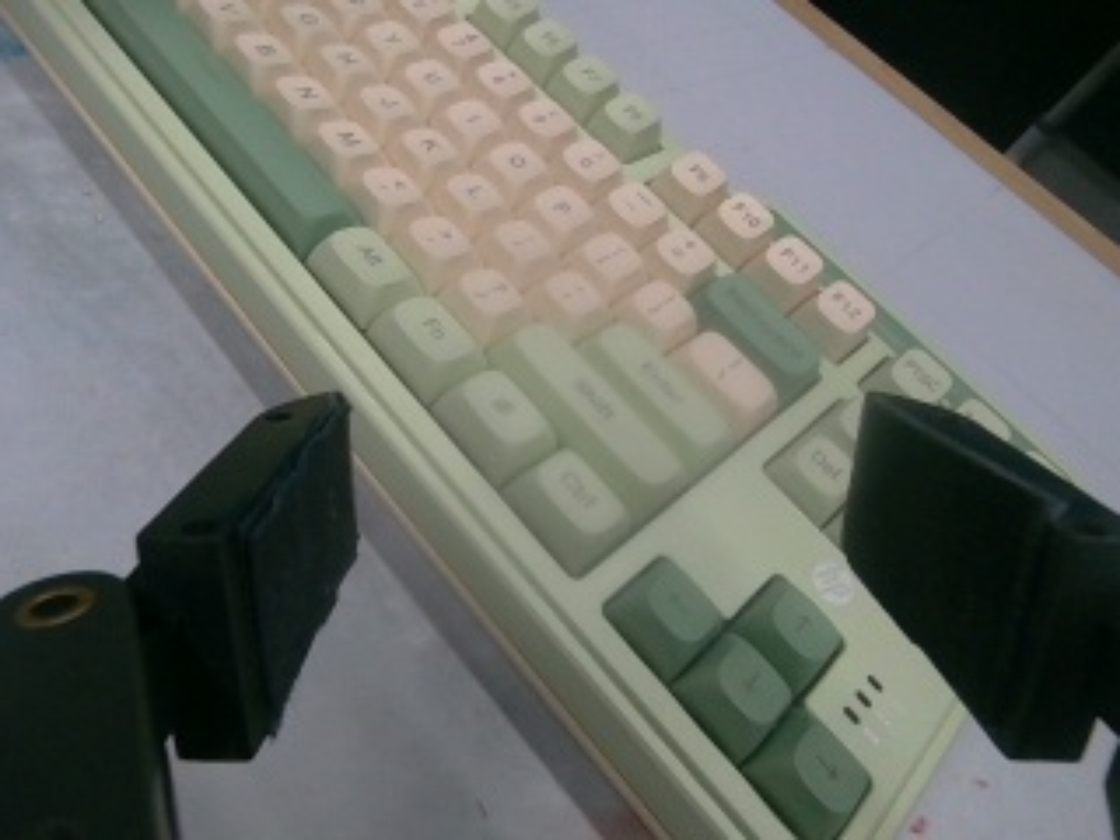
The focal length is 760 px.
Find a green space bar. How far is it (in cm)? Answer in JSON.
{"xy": [302, 204], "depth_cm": 17.3}
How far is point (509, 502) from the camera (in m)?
0.15
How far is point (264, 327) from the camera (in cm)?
17.3
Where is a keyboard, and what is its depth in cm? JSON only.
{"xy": [600, 344], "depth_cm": 17.6}
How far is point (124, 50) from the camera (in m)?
0.19
